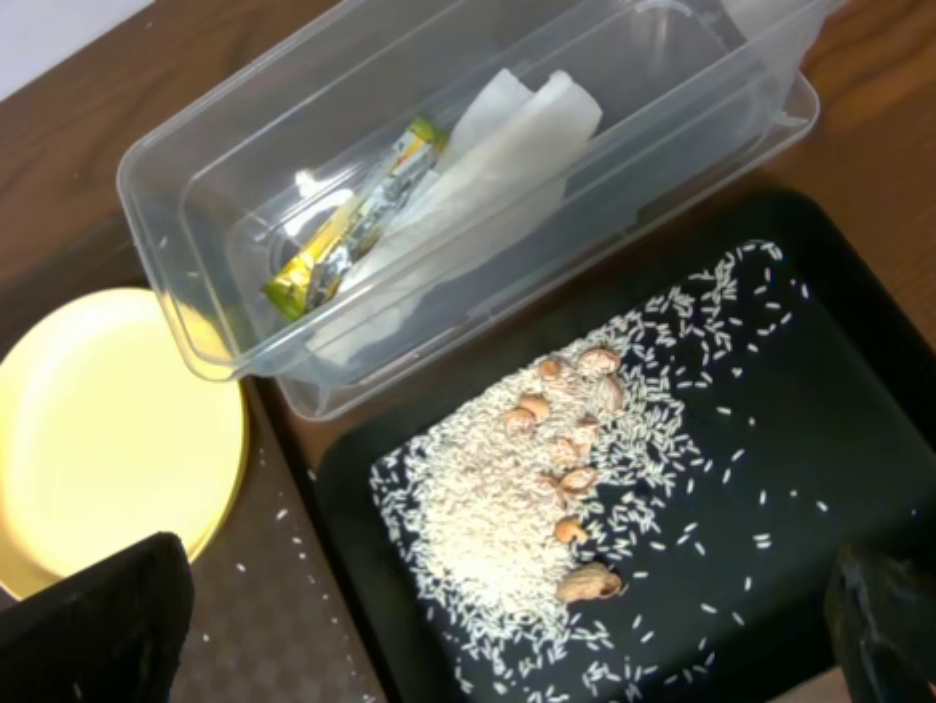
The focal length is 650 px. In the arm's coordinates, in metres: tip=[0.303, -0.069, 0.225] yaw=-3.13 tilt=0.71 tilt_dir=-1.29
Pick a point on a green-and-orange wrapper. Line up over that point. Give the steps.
Green-and-orange wrapper: at (348, 220)
Going straight down, the gripper lands at: (608, 546)
Gap right in the image ≈ -0.132 m
Gap up in the image ≈ 0.170 m
Image right, in the arm's axes = (cos(yaw), sin(yaw)) = (cos(-3.13), sin(-3.13)) = (-1.000, -0.012)
Image up, in the arm's axes = (-sin(yaw), cos(yaw)) = (0.012, -1.000)
Move = gap right × image right + gap up × image up = -0.132 × (-1.000, -0.012) + 0.170 × (0.012, -1.000) = (0.134, -0.168) m
Target = tip + move = (0.303, -0.069) + (0.134, -0.168) = (0.437, -0.237) m
Length of the move = √(0.134² + (-0.168)²) = 0.215 m
Lined up already (within 0.02 m)? 0.215 ≥ 0.02, so no
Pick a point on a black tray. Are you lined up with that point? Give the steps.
Black tray: at (867, 440)
Going straight down, the gripper lands at: (608, 546)
Gap right in the image ≈ 0.121 m
Gap up in the image ≈ 0.048 m
Image right, in the arm's axes = (cos(yaw), sin(yaw)) = (cos(-3.13), sin(-3.13)) = (-1.000, -0.012)
Image up, in the arm's axes = (-sin(yaw), cos(yaw)) = (0.012, -1.000)
Move = gap right × image right + gap up × image up = 0.121 × (-1.000, -0.012) + 0.048 × (0.012, -1.000) = (-0.120, -0.049) m
Target = tip + move = (0.303, -0.069) + (-0.120, -0.049) = (0.183, -0.118) m
Length of the move = √((-0.120)² + (-0.049)²) = 0.130 m
Lined up (within 0.02 m)? 0.130 ≥ 0.02, so no
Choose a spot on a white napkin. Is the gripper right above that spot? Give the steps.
White napkin: at (489, 148)
Going straight down, the gripper lands at: (608, 546)
Gap right in the image ≈ -0.053 m
Gap up in the image ≈ 0.203 m
Image right, in the arm's axes = (cos(yaw), sin(yaw)) = (cos(-3.13), sin(-3.13)) = (-1.000, -0.012)
Image up, in the arm's axes = (-sin(yaw), cos(yaw)) = (0.012, -1.000)
Move = gap right × image right + gap up × image up = -0.053 × (-1.000, -0.012) + 0.203 × (0.012, -1.000) = (0.055, -0.202) m
Target = tip + move = (0.303, -0.069) + (0.055, -0.202) = (0.358, -0.271) m
Length of the move = √(0.055² + (-0.202)²) = 0.209 m
Lined up (within 0.02 m)? 0.209 ≥ 0.02, so no
